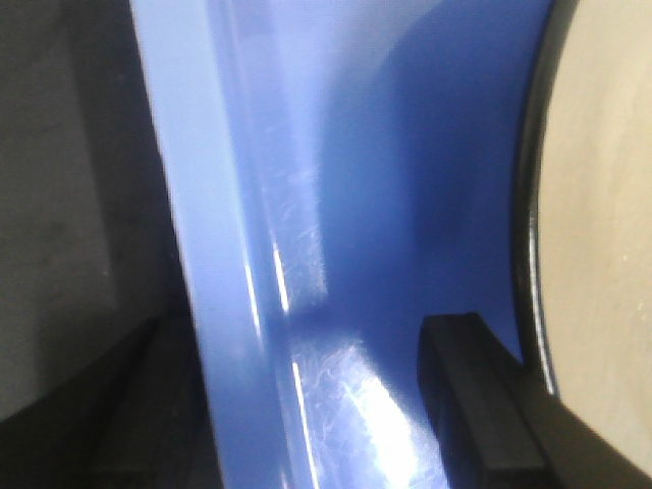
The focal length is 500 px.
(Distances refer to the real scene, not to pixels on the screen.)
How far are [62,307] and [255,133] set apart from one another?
2.50 inches

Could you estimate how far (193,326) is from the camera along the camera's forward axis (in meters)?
0.102

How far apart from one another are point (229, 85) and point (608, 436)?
0.124m

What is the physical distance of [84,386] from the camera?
80 millimetres

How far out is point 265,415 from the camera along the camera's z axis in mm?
105

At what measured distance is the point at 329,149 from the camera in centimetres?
12.9

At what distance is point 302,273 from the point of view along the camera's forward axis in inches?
5.08

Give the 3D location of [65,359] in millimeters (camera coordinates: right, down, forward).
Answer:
(-60, 33, 122)

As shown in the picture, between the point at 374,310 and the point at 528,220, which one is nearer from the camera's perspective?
the point at 528,220

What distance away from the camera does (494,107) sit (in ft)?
0.439

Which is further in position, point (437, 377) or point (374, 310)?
point (374, 310)

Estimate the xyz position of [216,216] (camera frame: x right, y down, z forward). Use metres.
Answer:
(-0.020, -0.002, 0.103)

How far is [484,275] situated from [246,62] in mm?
83

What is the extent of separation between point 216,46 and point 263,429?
0.080 meters

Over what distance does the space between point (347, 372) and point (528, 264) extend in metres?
0.060

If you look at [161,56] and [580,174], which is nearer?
[161,56]

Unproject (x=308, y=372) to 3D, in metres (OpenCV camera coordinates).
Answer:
(-0.002, 0.038, 0.129)

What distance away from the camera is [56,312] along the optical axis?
0.123 meters

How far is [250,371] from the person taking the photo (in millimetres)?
105

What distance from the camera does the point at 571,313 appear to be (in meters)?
0.116

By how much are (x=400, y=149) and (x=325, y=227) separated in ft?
0.092
